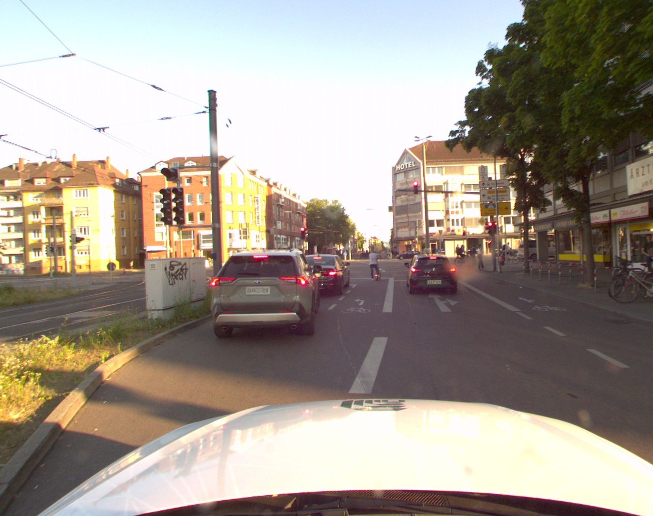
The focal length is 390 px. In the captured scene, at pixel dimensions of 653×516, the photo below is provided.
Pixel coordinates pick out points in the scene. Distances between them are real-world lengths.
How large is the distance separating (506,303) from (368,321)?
4821mm

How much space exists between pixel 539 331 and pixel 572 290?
680 cm

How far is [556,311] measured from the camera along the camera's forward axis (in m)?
9.46

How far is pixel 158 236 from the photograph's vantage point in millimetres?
72620

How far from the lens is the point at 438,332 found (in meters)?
7.45

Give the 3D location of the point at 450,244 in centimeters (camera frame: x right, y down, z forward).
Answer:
(2206, -238, 6726)

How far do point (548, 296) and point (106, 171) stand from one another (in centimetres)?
8627

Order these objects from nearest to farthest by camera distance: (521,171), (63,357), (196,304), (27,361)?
(27,361) < (63,357) < (196,304) < (521,171)

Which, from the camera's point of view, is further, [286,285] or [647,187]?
[647,187]

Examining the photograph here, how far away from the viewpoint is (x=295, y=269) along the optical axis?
722 cm

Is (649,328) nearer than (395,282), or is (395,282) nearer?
(649,328)

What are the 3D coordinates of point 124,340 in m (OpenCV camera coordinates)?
(-3.56, 1.46, 7.56)

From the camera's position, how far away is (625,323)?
768 cm

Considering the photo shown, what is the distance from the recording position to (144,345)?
6.97 m

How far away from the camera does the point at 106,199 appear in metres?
74.8

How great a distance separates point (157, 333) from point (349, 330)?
12.2 feet

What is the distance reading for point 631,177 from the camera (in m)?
14.3

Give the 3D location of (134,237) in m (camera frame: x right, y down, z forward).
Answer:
(-37.26, -4.05, 82.56)

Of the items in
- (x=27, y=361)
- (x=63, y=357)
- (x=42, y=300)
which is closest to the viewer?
(x=27, y=361)

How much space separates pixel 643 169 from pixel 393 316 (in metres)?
12.0

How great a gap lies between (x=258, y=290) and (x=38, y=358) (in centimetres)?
320

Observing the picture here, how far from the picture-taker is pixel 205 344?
7381 millimetres

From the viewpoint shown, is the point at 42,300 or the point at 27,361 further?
the point at 42,300
